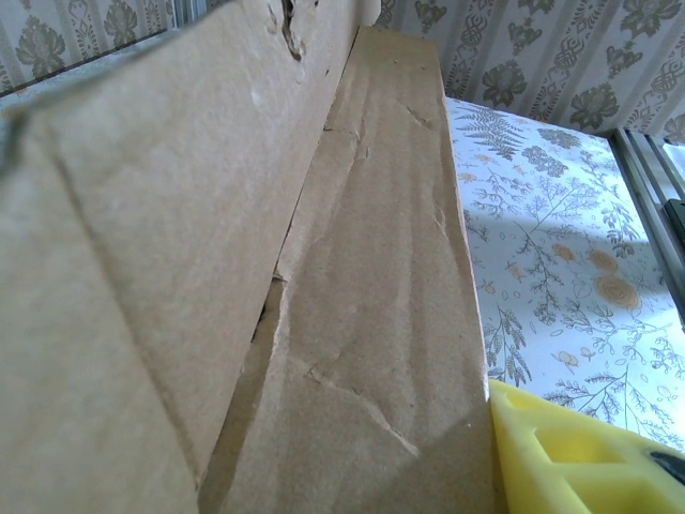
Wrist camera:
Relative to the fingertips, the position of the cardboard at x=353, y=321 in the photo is higher.
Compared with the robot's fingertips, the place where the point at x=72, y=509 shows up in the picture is lower.
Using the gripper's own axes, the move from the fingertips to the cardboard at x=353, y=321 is 0.0 centimetres left, 2.5 centimetres up and 0.1 centimetres back.
